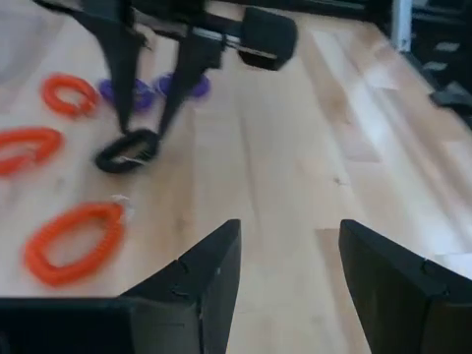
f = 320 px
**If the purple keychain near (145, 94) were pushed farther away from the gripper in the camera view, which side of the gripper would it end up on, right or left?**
left

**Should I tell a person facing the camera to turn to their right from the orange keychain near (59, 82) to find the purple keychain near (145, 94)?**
no

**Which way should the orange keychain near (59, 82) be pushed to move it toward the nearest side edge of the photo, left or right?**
left

